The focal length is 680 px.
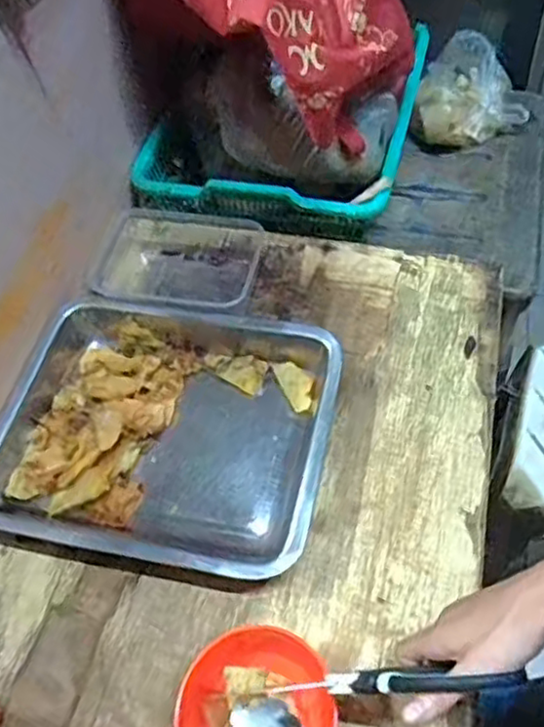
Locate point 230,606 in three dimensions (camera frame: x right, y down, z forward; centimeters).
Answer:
(-3.4, 20.1, 57.5)

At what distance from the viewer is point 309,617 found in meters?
0.559

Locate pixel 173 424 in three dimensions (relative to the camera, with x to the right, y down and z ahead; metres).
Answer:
(-0.094, 0.057, 0.655)

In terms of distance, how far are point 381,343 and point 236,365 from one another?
149mm

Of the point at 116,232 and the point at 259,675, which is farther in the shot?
the point at 116,232

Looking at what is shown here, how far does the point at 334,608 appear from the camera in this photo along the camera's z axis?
56.0 cm

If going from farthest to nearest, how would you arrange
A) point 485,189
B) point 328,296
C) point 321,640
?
1. point 485,189
2. point 328,296
3. point 321,640

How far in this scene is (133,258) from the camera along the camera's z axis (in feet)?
2.547

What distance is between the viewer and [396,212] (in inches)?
34.15

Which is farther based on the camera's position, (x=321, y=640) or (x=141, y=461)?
(x=141, y=461)

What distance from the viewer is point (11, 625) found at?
581 millimetres

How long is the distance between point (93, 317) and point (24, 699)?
341 millimetres

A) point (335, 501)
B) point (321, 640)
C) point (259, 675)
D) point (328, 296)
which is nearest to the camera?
point (259, 675)

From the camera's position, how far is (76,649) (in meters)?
0.568

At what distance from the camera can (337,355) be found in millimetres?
631

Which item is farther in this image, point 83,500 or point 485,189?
point 485,189

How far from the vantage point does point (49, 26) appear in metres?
0.609

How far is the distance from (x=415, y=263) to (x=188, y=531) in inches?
14.35

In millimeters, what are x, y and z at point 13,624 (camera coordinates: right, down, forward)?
(-212, 214, 581)

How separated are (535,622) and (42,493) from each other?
42.5 cm

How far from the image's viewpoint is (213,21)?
63.0 centimetres

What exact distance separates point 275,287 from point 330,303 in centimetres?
6.5

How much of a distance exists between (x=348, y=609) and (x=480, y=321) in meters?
0.310
